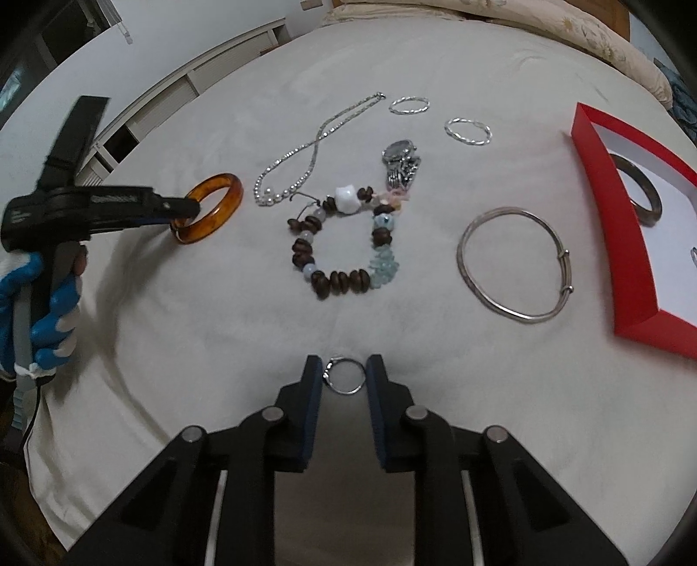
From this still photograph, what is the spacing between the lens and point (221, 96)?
0.439m

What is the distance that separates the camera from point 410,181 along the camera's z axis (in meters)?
0.161

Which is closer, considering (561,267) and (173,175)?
(561,267)

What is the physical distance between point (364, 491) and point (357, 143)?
231mm

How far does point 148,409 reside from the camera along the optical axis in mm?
133

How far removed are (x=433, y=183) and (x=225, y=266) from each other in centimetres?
14.8

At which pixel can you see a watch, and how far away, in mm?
(401, 163), 166 mm

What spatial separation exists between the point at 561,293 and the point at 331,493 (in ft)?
0.486

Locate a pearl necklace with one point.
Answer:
(316,139)

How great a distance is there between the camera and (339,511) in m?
0.089

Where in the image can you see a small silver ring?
(346,377)

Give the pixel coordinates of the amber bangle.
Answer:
(222, 207)

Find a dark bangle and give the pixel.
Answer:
(644, 195)

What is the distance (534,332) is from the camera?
10.2 cm

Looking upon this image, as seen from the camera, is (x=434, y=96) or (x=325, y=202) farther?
(x=434, y=96)

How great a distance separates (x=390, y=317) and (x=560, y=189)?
15.4 cm

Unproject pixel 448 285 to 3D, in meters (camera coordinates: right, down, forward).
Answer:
(0.051, -0.003, 0.124)

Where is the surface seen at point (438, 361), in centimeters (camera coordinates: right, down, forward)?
(4.1, 3.0, 11.0)

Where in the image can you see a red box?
[631, 227]

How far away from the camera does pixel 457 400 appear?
0.100m

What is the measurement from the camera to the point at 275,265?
0.512ft

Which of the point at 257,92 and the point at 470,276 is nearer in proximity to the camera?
the point at 470,276

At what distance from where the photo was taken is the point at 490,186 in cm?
14.5
